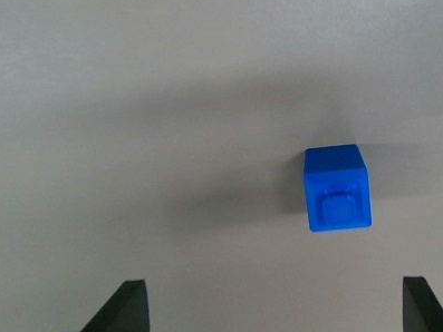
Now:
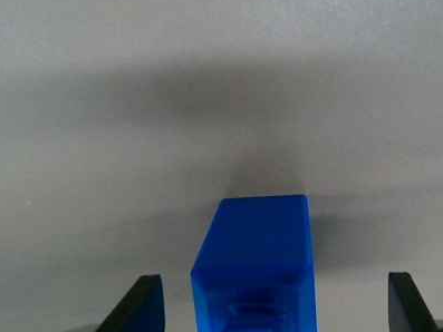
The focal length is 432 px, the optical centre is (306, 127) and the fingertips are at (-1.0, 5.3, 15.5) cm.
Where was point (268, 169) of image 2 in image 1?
[333, 130]
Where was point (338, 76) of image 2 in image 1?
[373, 71]
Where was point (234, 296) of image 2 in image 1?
[326, 187]
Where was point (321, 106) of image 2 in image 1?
[364, 90]
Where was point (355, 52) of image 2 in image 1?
[383, 57]
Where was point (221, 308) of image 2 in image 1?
[320, 192]
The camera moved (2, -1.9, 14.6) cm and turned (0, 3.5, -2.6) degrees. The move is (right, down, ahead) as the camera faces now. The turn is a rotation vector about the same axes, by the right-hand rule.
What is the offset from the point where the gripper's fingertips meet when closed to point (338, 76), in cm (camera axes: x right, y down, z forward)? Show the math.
Same point in image 1: (373, 71)
Lens distortion: small
Without the rotation = (373, 71) rotated by (0, -3.5, 2.6) degrees = (349, 74)
Disparity in x = 349 - 338 = 11 px
Pixels from centre = 349 - 306 = 43 px
Depth = (focal length × move right - pixels from centre × move ahead) / disparity = (432 × 2 - 43 × 14.6) / 11 = (864 - 627.8) / 11 = 236.2 / 11 = 21.5 cm
Right of the camera = (x - centre x) × depth / focal length = (338 - 306) × 21.5 / 432 = 1.6 cm
Down from the camera = (y - centre y) × depth / focal length = (76 - 127) × 21.5 / 432 = -2.5 cm
Offset = (right, down, depth) - fingertips = (1.6, -2.5, 21.5) - (-1.0, 5.3, 15.5) = (2.6, -7.8, 6.0) cm
If I closed now, would that point be between the fingertips? no
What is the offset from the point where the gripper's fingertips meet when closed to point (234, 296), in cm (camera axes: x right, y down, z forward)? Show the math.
Same point in image 1: (326, 187)
Lens distortion: small
Without the rotation = (326, 187) rotated by (0, -3.5, 2.6) degrees = (297, 187)
Disparity in y = 187 - 296 = -109 px
Pixels from centre = 187 - 127 = 60 px
Depth = (focal length × move down - pixels from centre × move ahead) / disparity = (432 × (-1.9) - 60 × 14.6) / (-109) = (-820.8 - 876) / (-109) = -1696.8 / (-109) = 15.6 cm
Right of the camera = (x - centre x) × depth / focal length = (234 - 306) × 15.6 / 432 = -2.6 cm
Down from the camera = (y - centre y) × depth / focal length = (296 - 127) × 15.6 / 432 = 6.1 cm
Offset = (right, down, depth) - fingertips = (-2.6, 6.1, 15.6) - (-1.0, 5.3, 15.5) = (-1.6, 0.8, 0.1) cm
If I closed now, would that point be between the fingertips? yes
